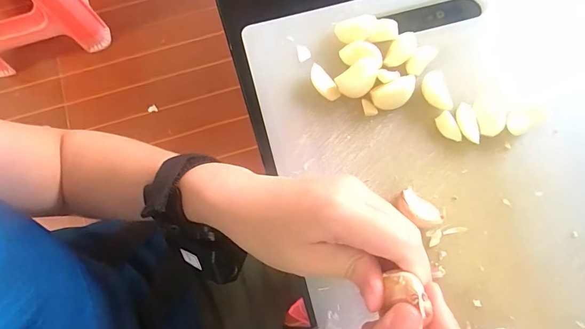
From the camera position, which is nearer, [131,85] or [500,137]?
[500,137]

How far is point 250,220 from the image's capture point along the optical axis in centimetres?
21.1

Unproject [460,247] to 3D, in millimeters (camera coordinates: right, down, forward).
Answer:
(113, 56, 248)

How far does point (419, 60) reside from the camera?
10.80 inches

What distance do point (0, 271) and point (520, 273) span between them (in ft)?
1.01

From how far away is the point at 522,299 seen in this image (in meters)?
0.24

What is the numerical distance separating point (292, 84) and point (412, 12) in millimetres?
125

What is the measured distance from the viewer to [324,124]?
0.27 m

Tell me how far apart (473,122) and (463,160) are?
0.03 meters

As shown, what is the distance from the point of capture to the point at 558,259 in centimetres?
24.6

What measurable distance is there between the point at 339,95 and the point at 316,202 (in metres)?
0.11

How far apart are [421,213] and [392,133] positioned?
0.203 ft

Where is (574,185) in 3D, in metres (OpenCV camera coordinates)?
(0.199, 0.015, 0.260)

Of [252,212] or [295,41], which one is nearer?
[252,212]

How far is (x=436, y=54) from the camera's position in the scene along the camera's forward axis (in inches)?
10.96

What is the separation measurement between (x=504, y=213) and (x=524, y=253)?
0.03 metres

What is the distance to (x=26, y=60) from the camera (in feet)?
3.65

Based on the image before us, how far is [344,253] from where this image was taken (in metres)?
0.19

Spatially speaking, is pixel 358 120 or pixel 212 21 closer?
pixel 358 120

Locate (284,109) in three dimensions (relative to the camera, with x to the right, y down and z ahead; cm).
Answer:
(-0.6, -4.1, 27.5)

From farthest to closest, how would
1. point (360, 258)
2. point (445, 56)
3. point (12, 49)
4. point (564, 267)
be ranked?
point (12, 49) > point (445, 56) > point (564, 267) > point (360, 258)

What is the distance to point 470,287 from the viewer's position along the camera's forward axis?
242mm

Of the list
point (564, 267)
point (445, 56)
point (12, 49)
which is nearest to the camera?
point (564, 267)
